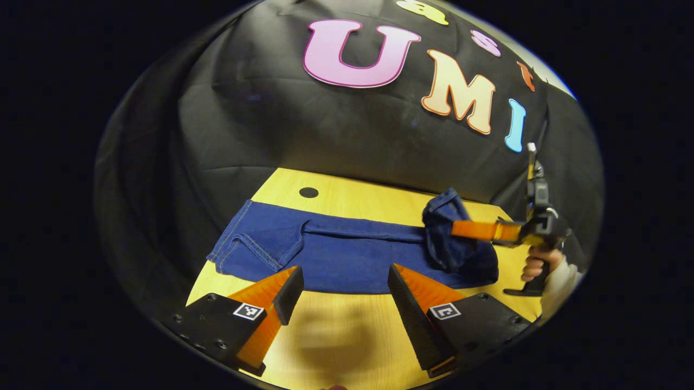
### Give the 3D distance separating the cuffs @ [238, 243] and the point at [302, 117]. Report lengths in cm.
Approx. 40.2 cm.

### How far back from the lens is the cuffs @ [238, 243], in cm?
Approx. 25.0 cm.

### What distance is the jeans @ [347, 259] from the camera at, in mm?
Approx. 281 mm.

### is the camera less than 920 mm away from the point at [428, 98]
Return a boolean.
True

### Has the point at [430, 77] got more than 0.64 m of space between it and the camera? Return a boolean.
False

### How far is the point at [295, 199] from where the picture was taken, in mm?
Approx. 419 mm.

